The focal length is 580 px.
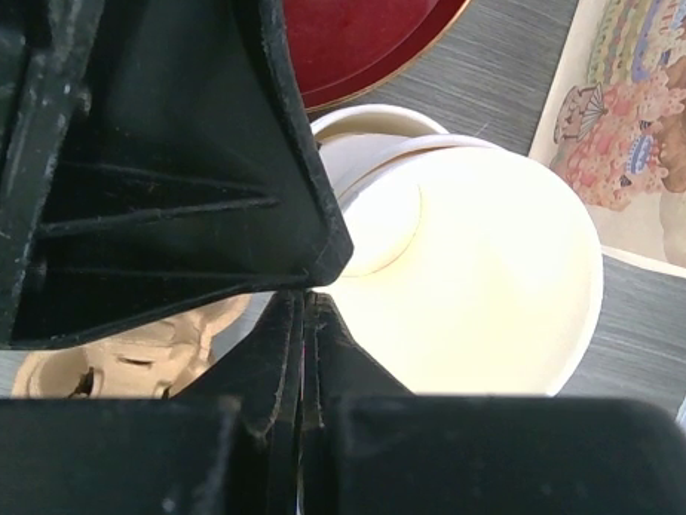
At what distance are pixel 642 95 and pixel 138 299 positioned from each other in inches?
11.17

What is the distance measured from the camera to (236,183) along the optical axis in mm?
103

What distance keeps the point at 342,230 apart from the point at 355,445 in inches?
3.75

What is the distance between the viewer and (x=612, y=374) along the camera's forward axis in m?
0.436

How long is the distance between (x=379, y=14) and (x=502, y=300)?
21.5 cm

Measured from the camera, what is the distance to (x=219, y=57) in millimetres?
84

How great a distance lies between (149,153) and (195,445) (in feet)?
0.221

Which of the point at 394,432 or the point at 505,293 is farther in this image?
the point at 505,293

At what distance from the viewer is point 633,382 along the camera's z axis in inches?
17.40

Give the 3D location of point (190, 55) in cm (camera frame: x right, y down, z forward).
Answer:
(-2.2, -2.9, 8.2)

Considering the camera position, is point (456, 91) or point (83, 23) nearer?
point (83, 23)

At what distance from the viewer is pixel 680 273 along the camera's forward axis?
260 mm

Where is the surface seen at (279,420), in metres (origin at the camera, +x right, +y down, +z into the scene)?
(-0.007, 0.019, 0.067)

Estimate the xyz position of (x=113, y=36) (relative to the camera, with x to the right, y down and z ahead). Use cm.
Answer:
(-3.1, -3.0, 7.6)

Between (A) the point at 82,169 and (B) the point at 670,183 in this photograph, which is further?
(B) the point at 670,183

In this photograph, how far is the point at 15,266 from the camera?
0.073 m

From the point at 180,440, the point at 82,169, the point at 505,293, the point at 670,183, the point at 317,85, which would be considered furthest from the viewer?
the point at 317,85

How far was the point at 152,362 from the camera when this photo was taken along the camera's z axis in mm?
326

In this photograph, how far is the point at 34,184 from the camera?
2.65 inches

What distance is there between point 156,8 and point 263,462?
60 mm

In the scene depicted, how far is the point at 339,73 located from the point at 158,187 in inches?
10.74

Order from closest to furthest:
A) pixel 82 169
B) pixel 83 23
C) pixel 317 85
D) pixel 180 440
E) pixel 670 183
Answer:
pixel 180 440 < pixel 83 23 < pixel 82 169 < pixel 670 183 < pixel 317 85

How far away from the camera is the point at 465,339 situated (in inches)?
8.17
